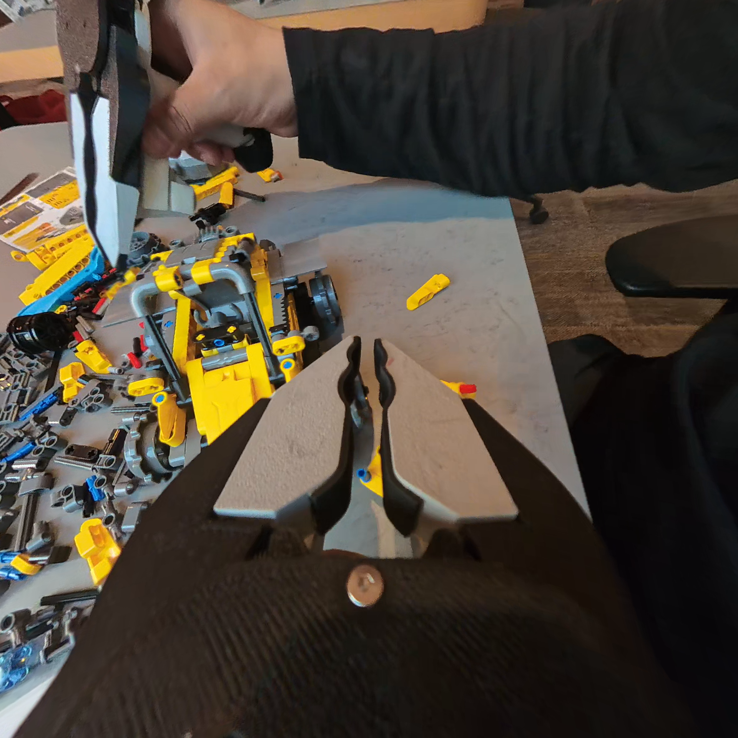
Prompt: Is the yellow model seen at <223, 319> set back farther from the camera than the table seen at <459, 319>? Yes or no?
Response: no

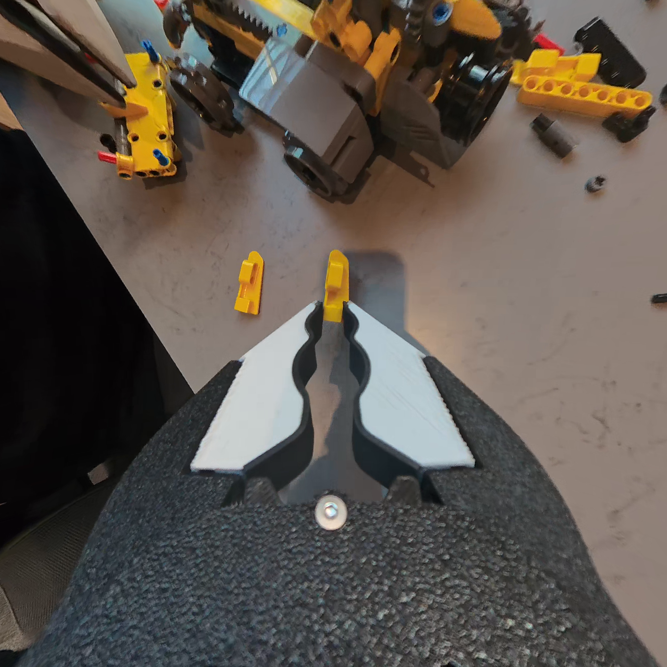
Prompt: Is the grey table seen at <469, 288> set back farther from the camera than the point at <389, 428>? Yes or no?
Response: yes

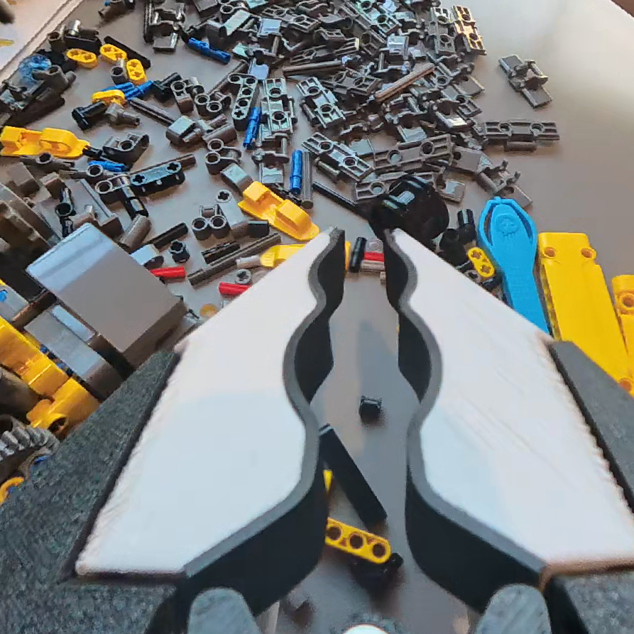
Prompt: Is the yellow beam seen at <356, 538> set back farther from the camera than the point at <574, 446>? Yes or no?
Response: yes

